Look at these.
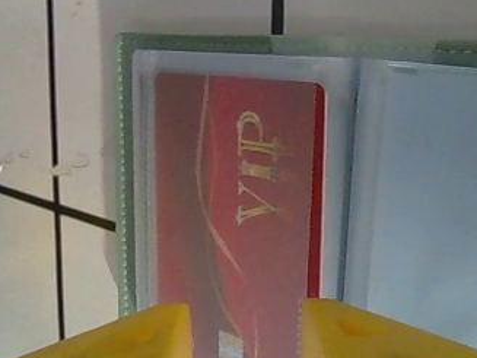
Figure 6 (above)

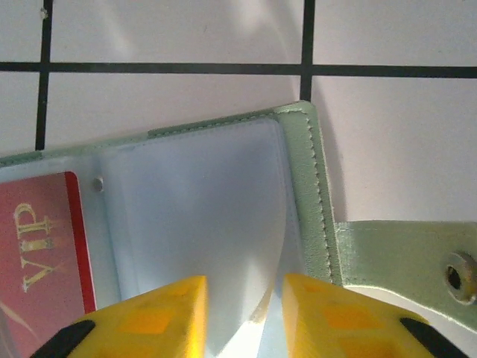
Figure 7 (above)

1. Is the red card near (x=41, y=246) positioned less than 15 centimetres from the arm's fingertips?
yes
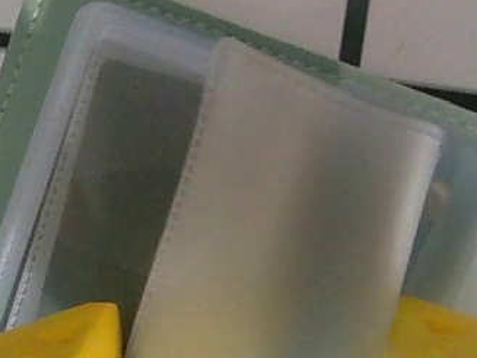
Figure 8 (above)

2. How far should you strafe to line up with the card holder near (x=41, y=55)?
Roughly 3.9 centimetres to the left.
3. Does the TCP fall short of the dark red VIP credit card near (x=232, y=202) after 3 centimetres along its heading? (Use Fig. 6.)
yes
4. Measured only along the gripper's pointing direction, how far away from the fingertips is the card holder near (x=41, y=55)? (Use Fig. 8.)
3.8 centimetres more.
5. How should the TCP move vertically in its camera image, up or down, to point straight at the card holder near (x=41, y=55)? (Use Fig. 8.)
Up from the camera's view.
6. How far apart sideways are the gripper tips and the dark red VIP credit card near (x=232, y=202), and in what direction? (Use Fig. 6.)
Looks like 0.2 centimetres to the left.
